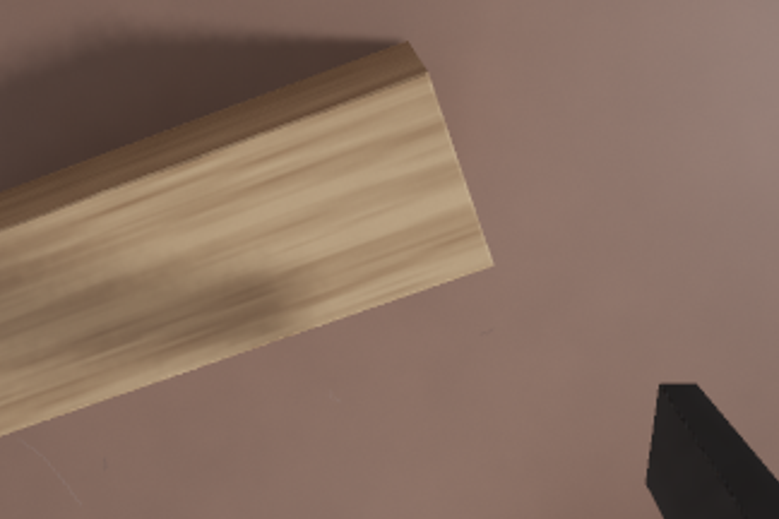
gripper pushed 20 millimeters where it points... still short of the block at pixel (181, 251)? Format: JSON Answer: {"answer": true}
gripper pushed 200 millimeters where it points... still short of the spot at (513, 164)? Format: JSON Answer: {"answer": false}
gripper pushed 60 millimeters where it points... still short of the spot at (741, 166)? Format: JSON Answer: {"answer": true}
